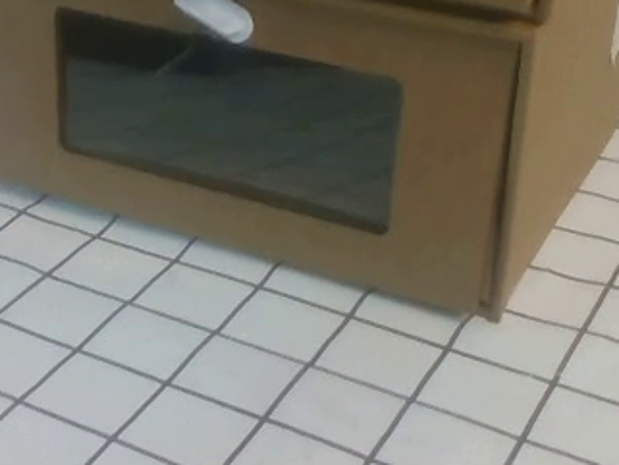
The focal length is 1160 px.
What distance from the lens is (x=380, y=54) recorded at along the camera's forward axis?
483 millimetres

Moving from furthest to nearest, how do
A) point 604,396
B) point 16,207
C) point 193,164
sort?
point 16,207
point 193,164
point 604,396

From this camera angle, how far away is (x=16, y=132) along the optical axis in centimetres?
59.8

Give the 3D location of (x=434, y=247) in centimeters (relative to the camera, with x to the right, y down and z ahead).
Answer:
(5.5, 0.7, 51.4)

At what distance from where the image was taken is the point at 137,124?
56.3 centimetres

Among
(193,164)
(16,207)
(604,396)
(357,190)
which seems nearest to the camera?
(604,396)

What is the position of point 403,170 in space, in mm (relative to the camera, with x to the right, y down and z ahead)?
(41, -27, 504)

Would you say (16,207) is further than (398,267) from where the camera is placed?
Yes

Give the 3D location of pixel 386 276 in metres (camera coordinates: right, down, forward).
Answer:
(0.035, 0.020, 0.535)

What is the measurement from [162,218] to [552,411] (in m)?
0.22

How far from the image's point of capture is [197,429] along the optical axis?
1.528 feet

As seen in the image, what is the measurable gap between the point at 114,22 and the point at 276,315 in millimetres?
156

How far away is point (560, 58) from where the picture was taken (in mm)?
494

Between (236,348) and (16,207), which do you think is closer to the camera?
(236,348)

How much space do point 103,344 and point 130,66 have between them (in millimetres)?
134

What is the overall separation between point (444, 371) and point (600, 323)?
8.0 cm

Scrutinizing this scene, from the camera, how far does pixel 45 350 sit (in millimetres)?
509

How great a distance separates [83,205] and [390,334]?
0.617 feet

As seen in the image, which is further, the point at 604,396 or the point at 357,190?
the point at 357,190

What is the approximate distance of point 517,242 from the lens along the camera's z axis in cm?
51.7

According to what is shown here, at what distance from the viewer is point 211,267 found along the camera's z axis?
0.56m

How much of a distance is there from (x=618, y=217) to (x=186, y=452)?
10.60 inches

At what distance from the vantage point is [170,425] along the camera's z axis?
0.47 m
